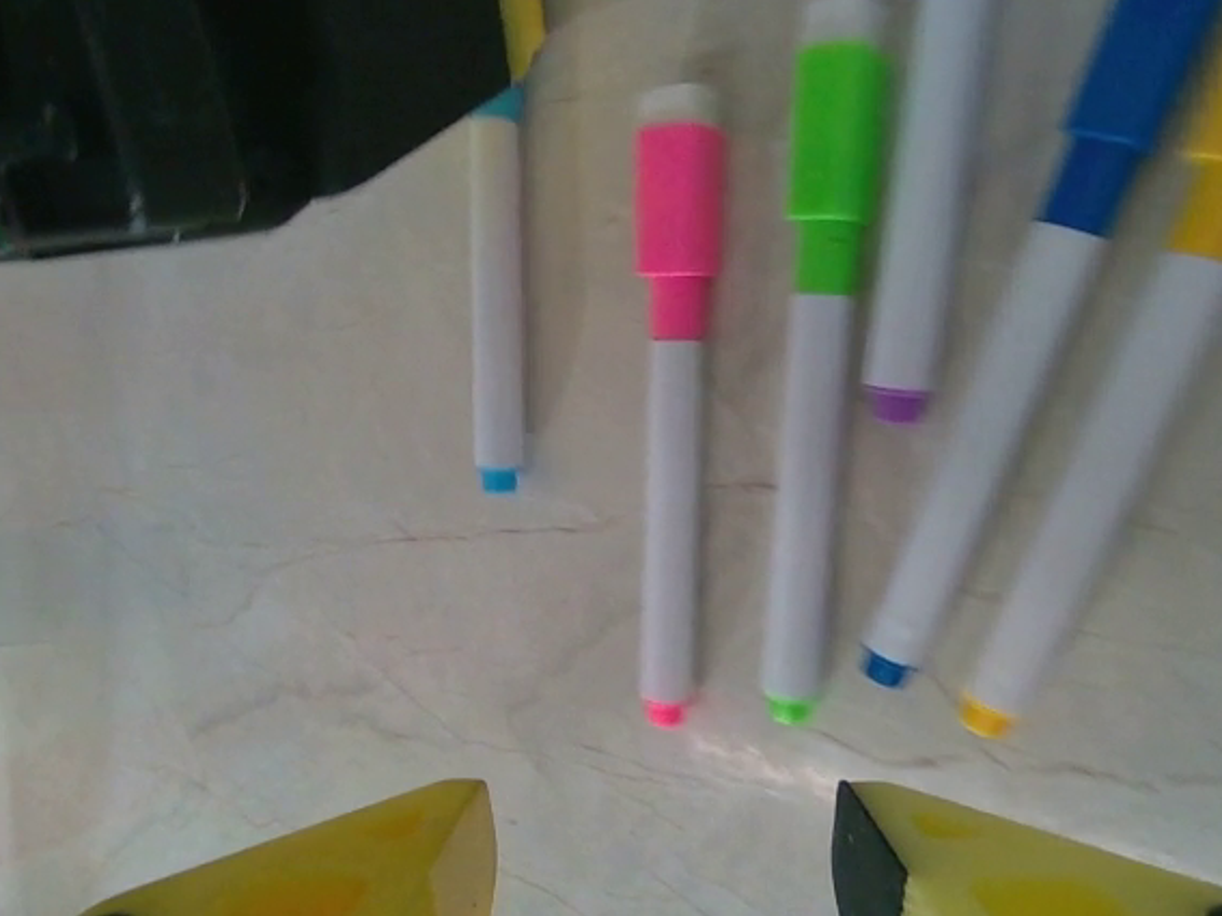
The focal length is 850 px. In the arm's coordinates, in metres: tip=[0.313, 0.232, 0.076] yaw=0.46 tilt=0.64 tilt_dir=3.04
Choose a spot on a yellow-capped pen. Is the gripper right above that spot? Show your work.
Yellow-capped pen: at (1126, 438)
Where the gripper would land: (861, 663)
Offset right in the picture ≈ 0.040 m
Offset up in the picture ≈ 0.039 m
Picture right, in the arm's axes = (cos(yaw), sin(yaw)) = (cos(0.46), sin(0.46)) = (0.896, 0.444)
Picture up, in the arm's axes = (-sin(yaw), cos(yaw)) = (-0.444, 0.896)
Move = offset right × picture right + offset up × picture up = 0.040 × (0.896, 0.444) + 0.039 × (-0.444, 0.896) = (0.019, 0.053) m
Goal = tip + move = (0.313, 0.232) + (0.019, 0.053) = (0.332, 0.285) m
Distance to move = √(0.019² + 0.053²) = 0.056 m
Lined up (within 0.02 m)? 0.056 ≥ 0.02, so no
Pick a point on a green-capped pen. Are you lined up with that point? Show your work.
Green-capped pen: at (802, 481)
Where the gripper would land: (861, 663)
Offset right in the picture ≈ -0.008 m
Offset up in the picture ≈ 0.032 m
Picture right, in the arm's axes = (cos(yaw), sin(yaw)) = (cos(0.46), sin(0.46)) = (0.896, 0.444)
Picture up, in the arm's axes = (-sin(yaw), cos(yaw)) = (-0.444, 0.896)
Move = offset right × picture right + offset up × picture up = -0.008 × (0.896, 0.444) + 0.032 × (-0.444, 0.896) = (-0.021, 0.025) m
Goal = tip + move = (0.313, 0.232) + (-0.021, 0.025) = (0.292, 0.257) m
Distance to move = √((-0.021)² + 0.025²) = 0.033 m
Lined up (within 0.02 m)? 0.033 ≥ 0.02, so no
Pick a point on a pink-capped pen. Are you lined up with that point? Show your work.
Pink-capped pen: at (667, 481)
Where the gripper would land: (861, 663)
Offset right in the picture ≈ -0.034 m
Offset up in the picture ≈ 0.030 m
Picture right, in the arm's axes = (cos(yaw), sin(yaw)) = (cos(0.46), sin(0.46)) = (0.896, 0.444)
Picture up, in the arm's axes = (-sin(yaw), cos(yaw)) = (-0.444, 0.896)
Move = offset right × picture right + offset up × picture up = -0.034 × (0.896, 0.444) + 0.030 × (-0.444, 0.896) = (-0.044, 0.012) m
Goal = tip + move = (0.313, 0.232) + (-0.044, 0.012) = (0.269, 0.244) m
Distance to move = √((-0.044)² + 0.012²) = 0.046 m
Lined up (within 0.02 m)? 0.046 ≥ 0.02, so no
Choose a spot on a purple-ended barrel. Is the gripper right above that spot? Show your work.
Purple-ended barrel: at (925, 201)
Where the gripper would land: (861, 663)
Offset right in the picture ≈ 0.013 m
Offset up in the picture ≈ 0.073 m
Picture right, in the arm's axes = (cos(yaw), sin(yaw)) = (cos(0.46), sin(0.46)) = (0.896, 0.444)
Picture up, in the arm's axes = (-sin(yaw), cos(yaw)) = (-0.444, 0.896)
Move = offset right × picture right + offset up × picture up = 0.013 × (0.896, 0.444) + 0.073 × (-0.444, 0.896) = (-0.021, 0.071) m
Goal = tip + move = (0.313, 0.232) + (-0.021, 0.071) = (0.292, 0.303) m
Distance to move = √((-0.021)² + 0.071²) = 0.074 m
Lined up (within 0.02 m)? 0.074 ≥ 0.02, so no
